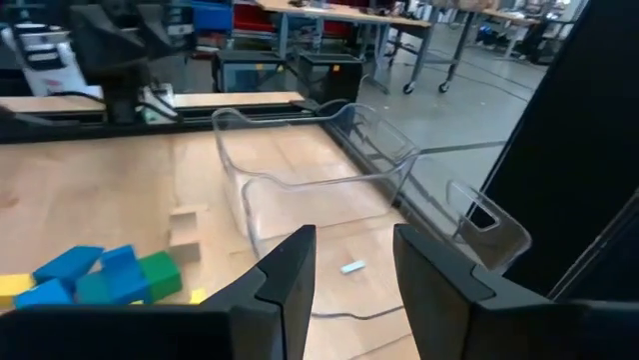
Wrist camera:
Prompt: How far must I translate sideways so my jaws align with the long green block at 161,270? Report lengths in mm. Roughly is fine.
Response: Left 172 millimeters.

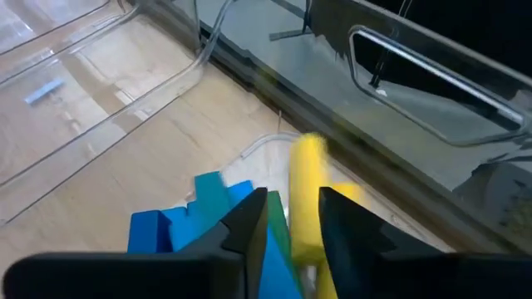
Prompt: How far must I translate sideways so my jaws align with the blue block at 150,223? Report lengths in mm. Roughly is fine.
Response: Left 69 millimeters.

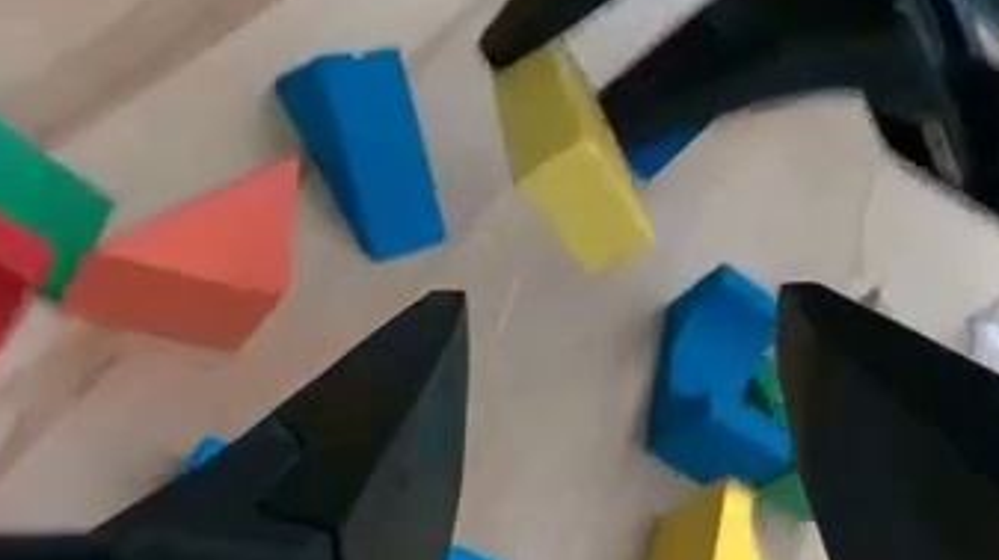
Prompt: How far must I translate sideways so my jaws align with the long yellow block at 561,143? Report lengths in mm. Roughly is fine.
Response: Left 4 millimeters.

